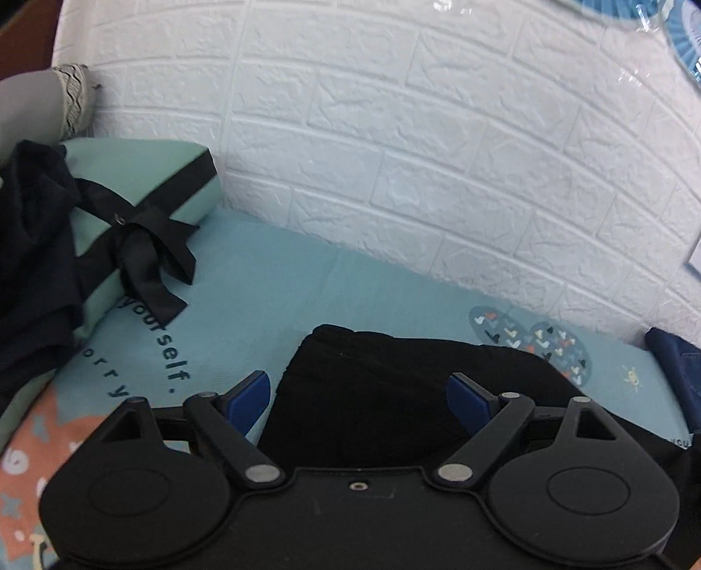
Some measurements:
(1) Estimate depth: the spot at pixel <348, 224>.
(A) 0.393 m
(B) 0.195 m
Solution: A
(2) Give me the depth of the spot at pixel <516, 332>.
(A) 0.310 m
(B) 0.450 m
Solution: A
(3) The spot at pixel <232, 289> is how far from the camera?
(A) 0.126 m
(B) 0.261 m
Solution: B
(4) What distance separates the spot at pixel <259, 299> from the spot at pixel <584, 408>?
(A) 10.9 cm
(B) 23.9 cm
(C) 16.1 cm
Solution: B
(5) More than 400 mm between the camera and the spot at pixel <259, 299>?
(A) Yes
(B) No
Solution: B
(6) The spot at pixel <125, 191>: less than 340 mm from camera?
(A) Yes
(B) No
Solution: A
